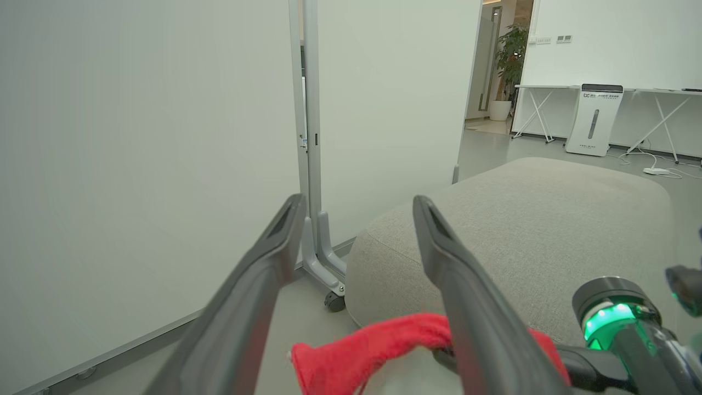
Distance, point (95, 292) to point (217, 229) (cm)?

26.6 cm

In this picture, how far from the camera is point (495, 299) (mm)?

62 mm

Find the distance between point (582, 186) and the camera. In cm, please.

77.2 cm

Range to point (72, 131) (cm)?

44.7 cm

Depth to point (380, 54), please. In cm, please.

88.7 cm

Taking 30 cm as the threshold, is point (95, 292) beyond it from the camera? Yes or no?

Yes

